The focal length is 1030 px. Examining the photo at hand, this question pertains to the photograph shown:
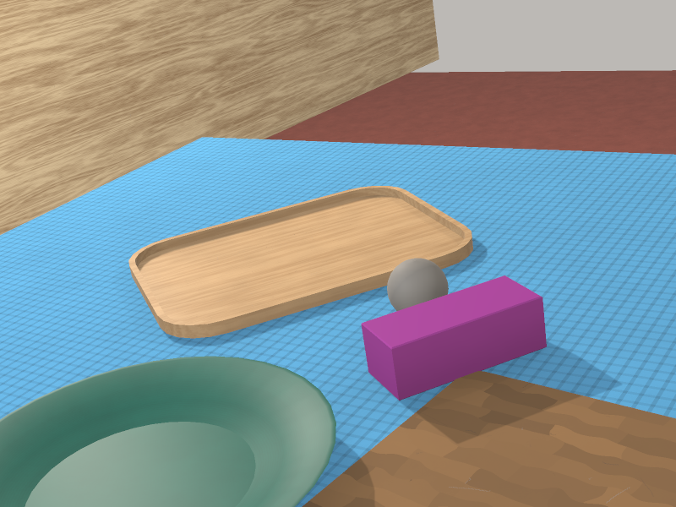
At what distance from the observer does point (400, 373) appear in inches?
24.42

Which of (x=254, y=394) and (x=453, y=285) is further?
(x=453, y=285)

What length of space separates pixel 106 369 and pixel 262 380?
0.14 m

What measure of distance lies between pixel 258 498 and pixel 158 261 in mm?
395

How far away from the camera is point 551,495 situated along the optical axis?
20.38 inches

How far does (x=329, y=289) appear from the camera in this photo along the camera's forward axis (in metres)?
0.77

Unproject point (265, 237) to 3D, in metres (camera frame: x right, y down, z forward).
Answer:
(-0.064, -0.014, 0.912)

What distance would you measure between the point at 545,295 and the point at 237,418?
0.24 meters

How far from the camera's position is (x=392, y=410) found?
2.028 feet

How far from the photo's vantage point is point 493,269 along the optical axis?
784 millimetres

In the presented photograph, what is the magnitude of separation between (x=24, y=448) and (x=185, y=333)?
16.6 centimetres

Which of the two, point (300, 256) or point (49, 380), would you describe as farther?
point (300, 256)

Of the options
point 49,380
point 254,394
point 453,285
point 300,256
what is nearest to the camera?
point 254,394

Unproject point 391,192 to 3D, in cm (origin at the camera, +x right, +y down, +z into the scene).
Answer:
(5.0, -5.7, 96.3)

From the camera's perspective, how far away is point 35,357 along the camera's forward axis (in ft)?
2.50

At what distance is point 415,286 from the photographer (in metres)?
0.70

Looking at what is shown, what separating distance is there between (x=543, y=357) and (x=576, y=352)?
0.82 inches

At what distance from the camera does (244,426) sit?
0.61 m

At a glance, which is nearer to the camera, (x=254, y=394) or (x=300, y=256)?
(x=254, y=394)

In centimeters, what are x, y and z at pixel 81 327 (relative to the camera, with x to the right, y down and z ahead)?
(-19.9, 5.7, 79.9)

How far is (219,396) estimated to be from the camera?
0.64 m

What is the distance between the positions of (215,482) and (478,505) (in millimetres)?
147

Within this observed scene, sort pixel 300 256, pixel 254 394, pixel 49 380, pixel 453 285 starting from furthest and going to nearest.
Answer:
pixel 300 256, pixel 453 285, pixel 49 380, pixel 254 394
